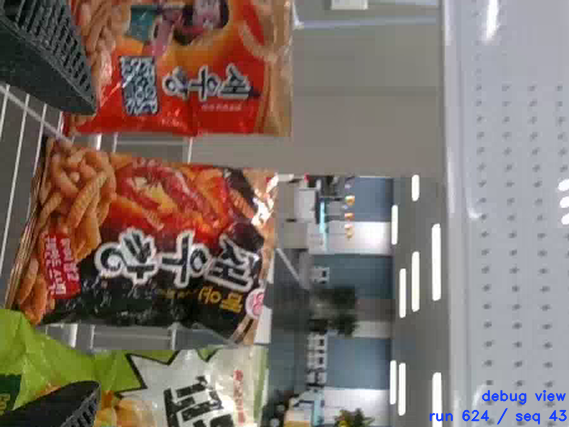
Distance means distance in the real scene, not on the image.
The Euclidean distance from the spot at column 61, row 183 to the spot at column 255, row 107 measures 6.8 inches.
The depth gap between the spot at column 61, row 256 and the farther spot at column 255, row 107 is 2.7 inches.
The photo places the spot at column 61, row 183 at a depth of 15.9 inches.
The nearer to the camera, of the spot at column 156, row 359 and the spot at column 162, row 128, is the spot at column 156, row 359.
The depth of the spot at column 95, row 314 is 15.3 inches.
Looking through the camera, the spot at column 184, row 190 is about 16.4 inches away.
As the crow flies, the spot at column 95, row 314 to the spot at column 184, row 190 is 4.8 inches.
